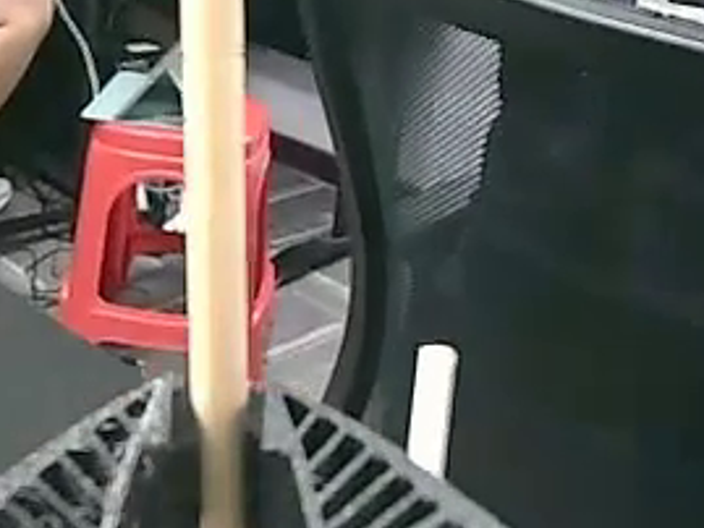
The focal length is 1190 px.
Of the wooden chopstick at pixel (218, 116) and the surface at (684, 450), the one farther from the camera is the surface at (684, 450).
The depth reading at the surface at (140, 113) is 163.6 cm.
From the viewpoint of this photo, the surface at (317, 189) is 227.0 cm away.
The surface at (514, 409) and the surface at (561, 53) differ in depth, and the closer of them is the surface at (561, 53).
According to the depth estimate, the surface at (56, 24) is 184.1 cm from the camera.
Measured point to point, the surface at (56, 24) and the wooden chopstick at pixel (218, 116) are 180.9 cm apart.
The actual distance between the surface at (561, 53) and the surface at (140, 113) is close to 116.7 cm.
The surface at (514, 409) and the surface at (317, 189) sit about 164.0 cm from each other.
